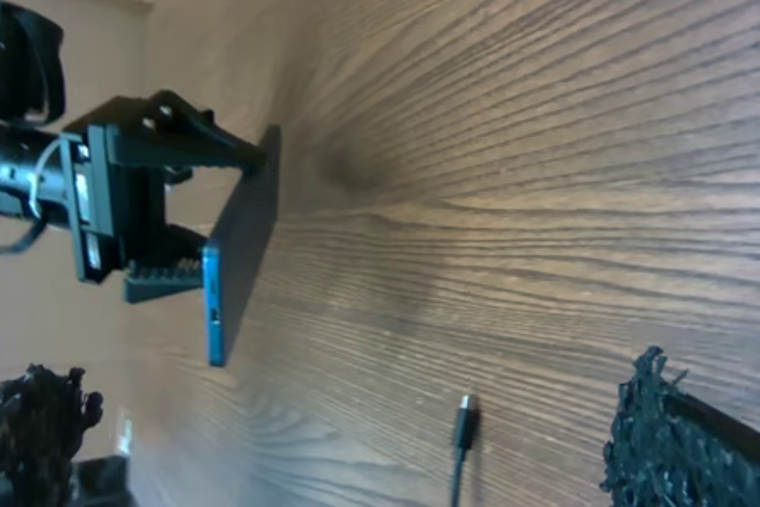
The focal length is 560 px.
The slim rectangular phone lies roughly 0.183 meters from the fingertips.
